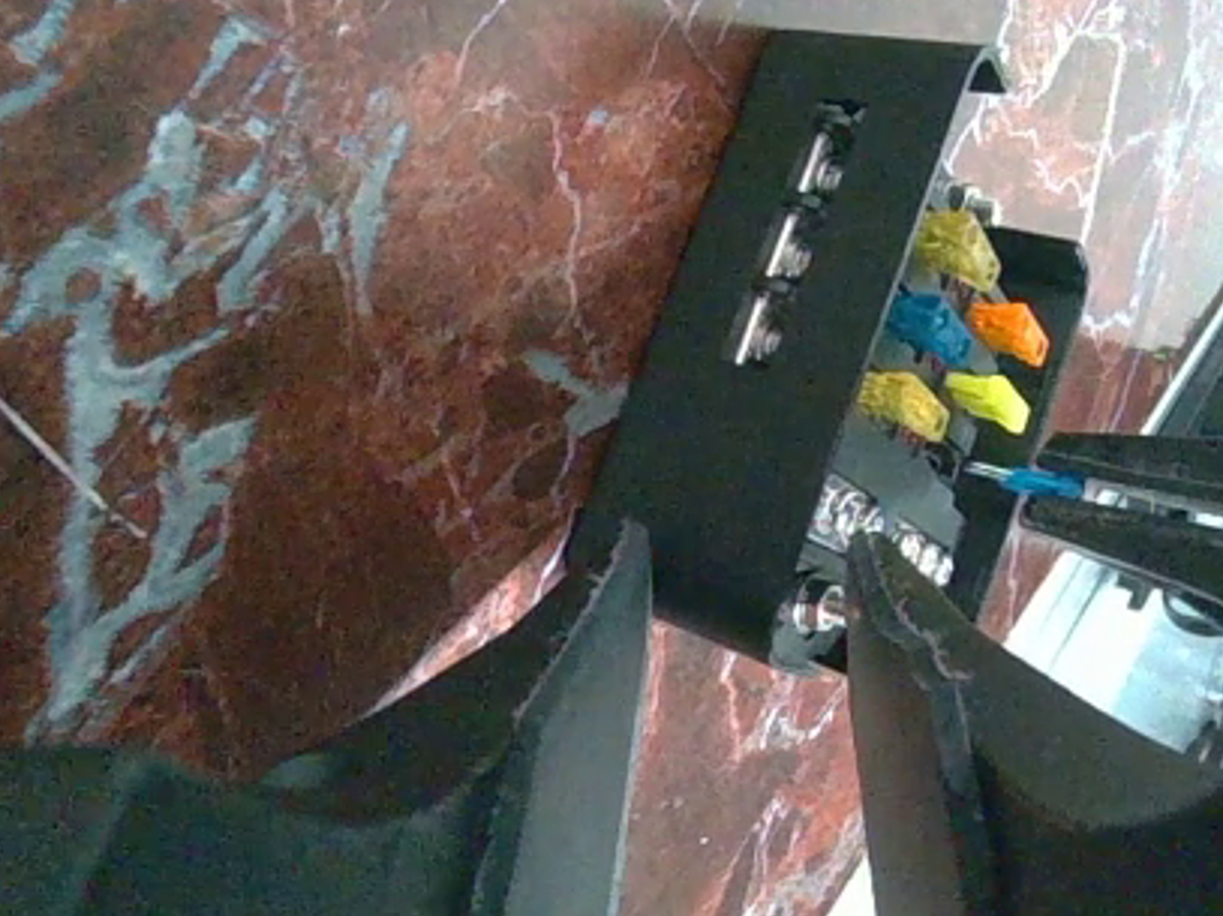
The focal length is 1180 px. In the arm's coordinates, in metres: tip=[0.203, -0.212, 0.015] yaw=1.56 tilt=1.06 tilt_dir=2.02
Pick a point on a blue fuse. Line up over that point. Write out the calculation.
Blue fuse: pixel (924, 322)
Spot straight below the gripper: (702, 544)
Offset right in the picture ≈ 0.041 m
Offset up in the picture ≈ 0.017 m
Picture right, in the arm's axes = (cos(yaw), sin(yaw)) = (cos(1.56), sin(1.56)) = (0.011, 1.000)
Picture up, in the arm's axes = (-sin(yaw), cos(yaw)) = (-1.000, 0.011)
Move = offset right × picture right + offset up × picture up = 0.041 × (0.011, 1.000) + 0.017 × (-1.000, 0.011) = (-0.017, 0.041) m
Target = tip + move = (0.203, -0.212) + (-0.017, 0.041) = (0.186, -0.171) m
Distance to move = √((-0.017)² + 0.041²) = 0.044 m
Lined up already (within 0.02 m)? 0.044 ≥ 0.02, so no
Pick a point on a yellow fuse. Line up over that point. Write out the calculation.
Yellow fuse: pixel (984, 397)
Spot straight below the gripper: (702, 544)
Offset right in the picture ≈ 0.062 m
Offset up in the picture ≈ -0.003 m
Picture right, in the arm's axes = (cos(yaw), sin(yaw)) = (cos(1.56), sin(1.56)) = (0.011, 1.000)
Picture up, in the arm's axes = (-sin(yaw), cos(yaw)) = (-1.000, 0.011)
Move = offset right × picture right + offset up × picture up = 0.062 × (0.011, 1.000) + (-0.003) × (-1.000, 0.011) = (0.004, 0.062) m
Target = tip + move = (0.203, -0.212) + (0.004, 0.062) = (0.207, -0.150) m
Distance to move = √(0.004² + 0.062²) = 0.062 m
Lined up already (within 0.02 m)? 0.062 ≥ 0.02, so no
